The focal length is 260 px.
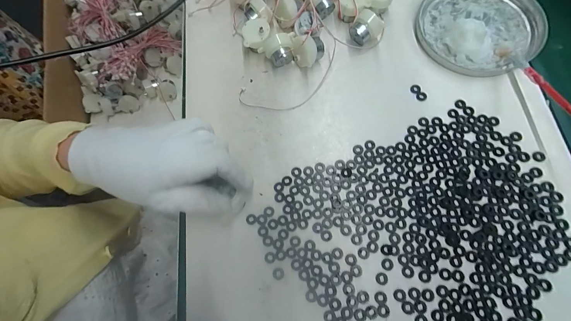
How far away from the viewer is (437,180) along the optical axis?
0.837 feet

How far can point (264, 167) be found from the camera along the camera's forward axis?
0.893ft

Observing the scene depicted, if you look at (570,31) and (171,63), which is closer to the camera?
(171,63)

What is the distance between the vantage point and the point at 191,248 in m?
0.247

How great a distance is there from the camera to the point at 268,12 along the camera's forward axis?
30.1 centimetres

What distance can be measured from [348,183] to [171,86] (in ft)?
1.230

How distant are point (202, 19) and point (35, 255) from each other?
0.996ft

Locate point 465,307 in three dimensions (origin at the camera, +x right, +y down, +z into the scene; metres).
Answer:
(0.153, 0.125, 0.221)

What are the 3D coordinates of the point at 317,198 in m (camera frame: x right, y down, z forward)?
(0.032, 0.038, 0.259)

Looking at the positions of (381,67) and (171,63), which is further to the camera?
(171,63)

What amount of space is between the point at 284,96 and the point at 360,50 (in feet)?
0.344

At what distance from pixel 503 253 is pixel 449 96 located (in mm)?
159

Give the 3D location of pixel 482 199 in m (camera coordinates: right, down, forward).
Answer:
(0.186, 0.037, 0.246)

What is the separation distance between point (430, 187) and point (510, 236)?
7.7cm

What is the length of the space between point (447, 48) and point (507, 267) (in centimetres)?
23.0

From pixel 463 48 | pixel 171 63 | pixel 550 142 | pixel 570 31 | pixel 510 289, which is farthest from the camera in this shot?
pixel 570 31

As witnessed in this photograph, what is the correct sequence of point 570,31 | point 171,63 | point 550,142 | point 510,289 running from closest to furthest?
point 510,289, point 550,142, point 171,63, point 570,31

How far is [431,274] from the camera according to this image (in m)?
0.231

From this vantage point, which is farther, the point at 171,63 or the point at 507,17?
the point at 171,63

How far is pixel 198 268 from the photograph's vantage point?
242 millimetres

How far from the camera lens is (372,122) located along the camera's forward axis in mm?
280

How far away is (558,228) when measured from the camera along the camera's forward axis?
232 millimetres

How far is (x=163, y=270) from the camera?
344 millimetres
